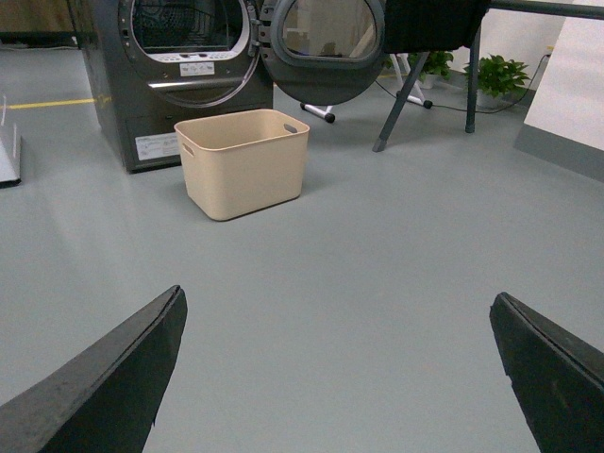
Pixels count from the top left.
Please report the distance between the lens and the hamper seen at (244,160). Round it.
109 cm.

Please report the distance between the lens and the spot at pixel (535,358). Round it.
8 cm.

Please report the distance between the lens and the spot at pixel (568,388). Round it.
7 cm.

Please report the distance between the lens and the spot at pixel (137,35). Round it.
132 cm.

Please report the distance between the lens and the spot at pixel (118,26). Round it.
110 cm.

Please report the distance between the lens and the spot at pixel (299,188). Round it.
128 cm.

